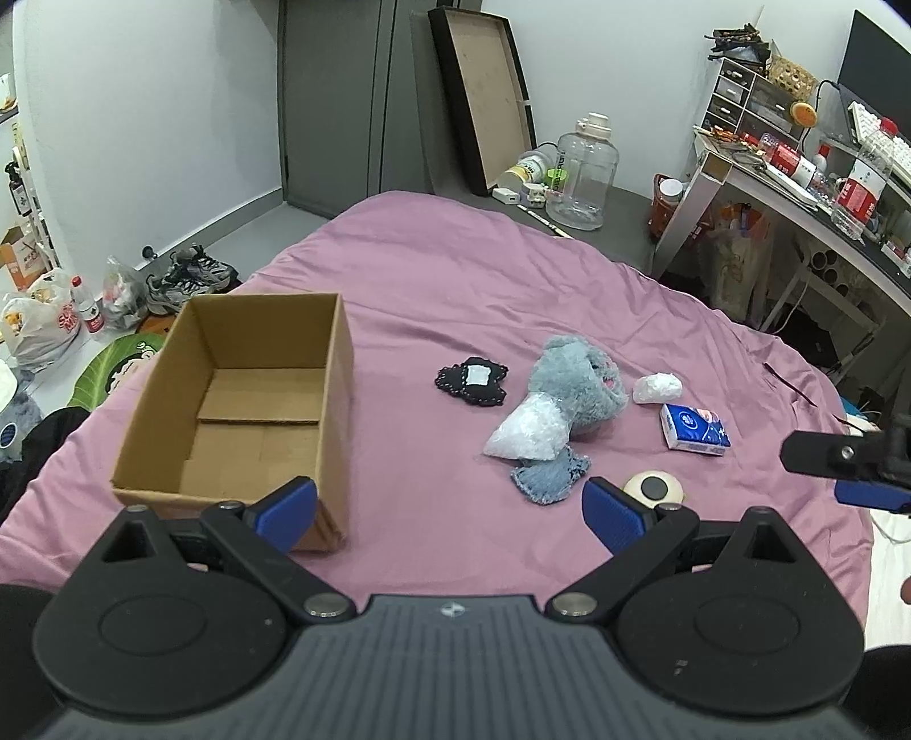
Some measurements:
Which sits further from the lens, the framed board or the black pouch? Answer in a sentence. That would be the framed board.
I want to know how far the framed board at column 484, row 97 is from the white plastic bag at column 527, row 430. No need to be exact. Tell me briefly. About 79 cm.
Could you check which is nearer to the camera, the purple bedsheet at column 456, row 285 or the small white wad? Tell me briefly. the small white wad
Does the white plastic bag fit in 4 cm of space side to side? No.
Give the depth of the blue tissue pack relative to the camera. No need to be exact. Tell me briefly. 37 cm.
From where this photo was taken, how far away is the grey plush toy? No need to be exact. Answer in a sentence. I'd estimate 35 cm.
